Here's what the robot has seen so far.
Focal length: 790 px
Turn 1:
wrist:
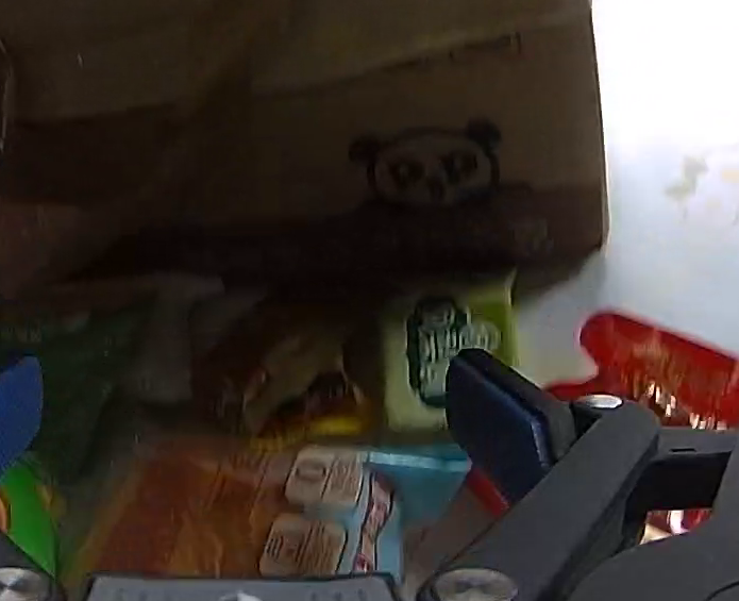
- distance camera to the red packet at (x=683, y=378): 218 mm
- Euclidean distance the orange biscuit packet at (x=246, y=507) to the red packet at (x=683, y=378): 126 mm
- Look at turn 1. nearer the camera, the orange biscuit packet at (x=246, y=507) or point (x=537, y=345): The orange biscuit packet at (x=246, y=507)
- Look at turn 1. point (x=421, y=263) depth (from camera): 275 mm
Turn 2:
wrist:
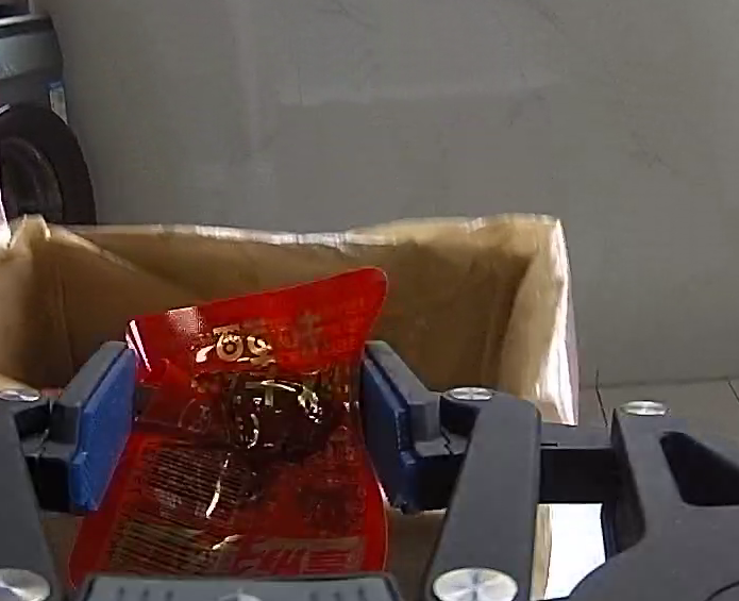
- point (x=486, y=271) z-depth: 375 mm
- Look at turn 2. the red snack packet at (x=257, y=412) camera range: 132 mm
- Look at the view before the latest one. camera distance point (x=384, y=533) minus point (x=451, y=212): -58 mm
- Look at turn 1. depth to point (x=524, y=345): 256 mm
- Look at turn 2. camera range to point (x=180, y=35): 1489 mm
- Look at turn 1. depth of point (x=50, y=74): 223 mm
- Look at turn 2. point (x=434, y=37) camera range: 1438 mm
